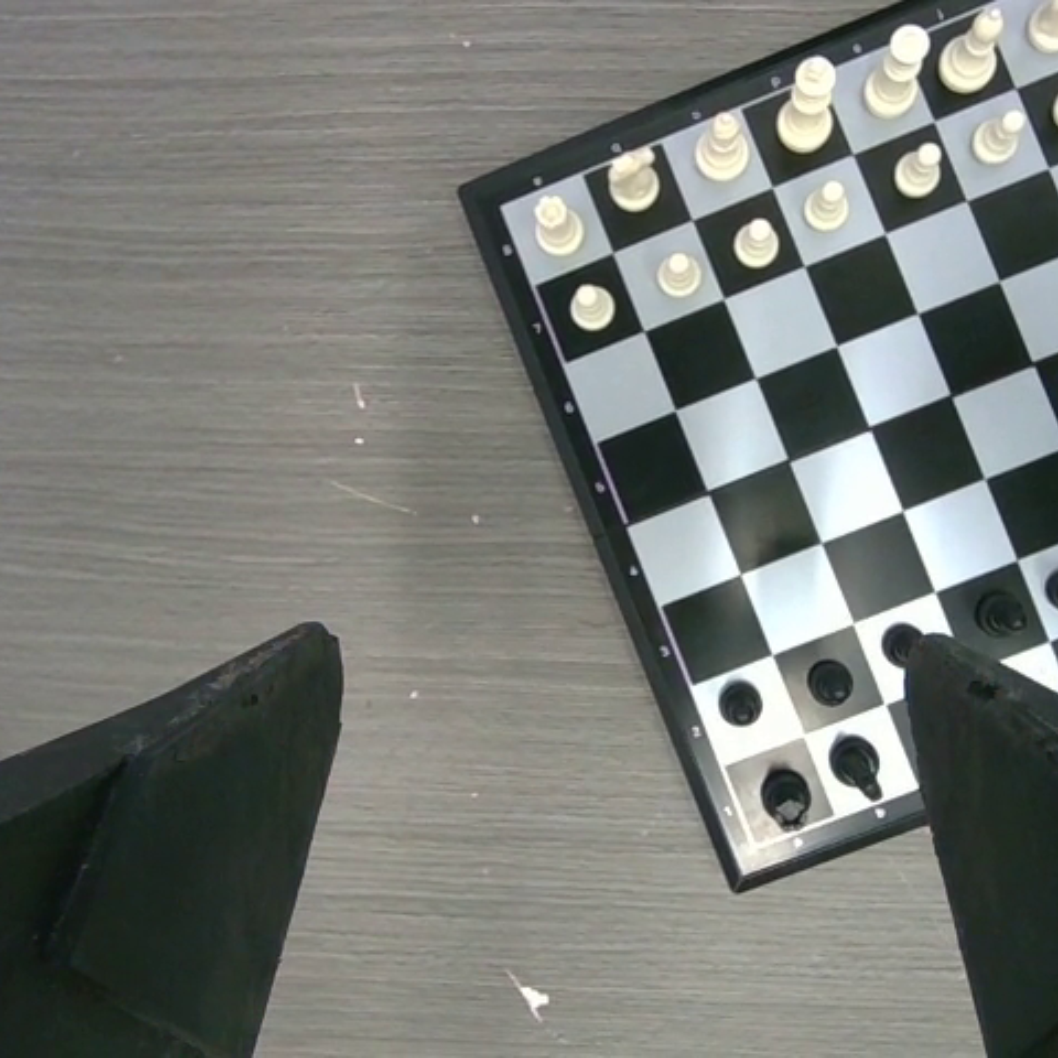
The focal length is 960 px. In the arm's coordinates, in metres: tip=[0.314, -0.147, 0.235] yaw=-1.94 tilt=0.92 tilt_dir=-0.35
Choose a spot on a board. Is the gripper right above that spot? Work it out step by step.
Board: at (1023, 373)
Where the gripper would land: (647, 609)
Gap right in the picture ≈ 0.137 m
Gap up in the picture ≈ 0.084 m
Picture right, in the arm's axes = (cos(yaw), sin(yaw)) = (cos(-1.94), sin(-1.94)) = (-0.361, -0.933)
Picture up, in the arm's axes = (-sin(yaw), cos(yaw)) = (0.933, -0.361)
Move = gap right * picture right + gap up * picture up = 0.137 * (-0.361, -0.933) + 0.084 * (0.933, -0.361) = (0.029, -0.158) m
Goal = tip + move = (0.314, -0.147) + (0.029, -0.158) = (0.343, -0.305) m
Length of the move = sqrt(0.029^2 + (-0.158)^2) = 0.161 m
Lined up (within 0.02 m)? 0.161 >= 0.02, so no
